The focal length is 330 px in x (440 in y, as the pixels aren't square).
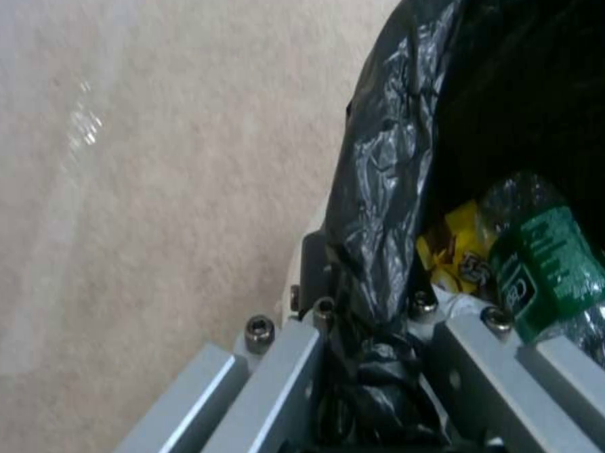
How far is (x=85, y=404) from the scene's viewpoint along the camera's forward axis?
367 millimetres

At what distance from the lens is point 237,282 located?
0.42 metres

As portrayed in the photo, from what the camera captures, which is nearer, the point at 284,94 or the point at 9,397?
the point at 9,397

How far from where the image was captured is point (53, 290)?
1.319 ft

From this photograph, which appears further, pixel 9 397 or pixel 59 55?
pixel 59 55

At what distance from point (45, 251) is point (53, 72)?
0.22m

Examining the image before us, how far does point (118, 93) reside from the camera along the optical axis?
49.3 cm

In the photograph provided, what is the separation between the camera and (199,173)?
1.508 feet

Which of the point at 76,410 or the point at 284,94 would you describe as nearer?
the point at 76,410

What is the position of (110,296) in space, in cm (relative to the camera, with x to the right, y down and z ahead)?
(-23.5, 6.4, 40.4)

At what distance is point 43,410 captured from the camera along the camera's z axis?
363 mm

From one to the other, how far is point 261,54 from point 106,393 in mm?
412

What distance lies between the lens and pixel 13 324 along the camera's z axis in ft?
1.27

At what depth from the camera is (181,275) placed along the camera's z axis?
415mm

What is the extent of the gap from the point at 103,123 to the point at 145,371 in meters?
0.28

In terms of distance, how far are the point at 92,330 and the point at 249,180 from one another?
0.23 meters

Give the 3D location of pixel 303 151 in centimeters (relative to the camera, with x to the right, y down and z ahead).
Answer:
(0.1, -8.1, 47.8)
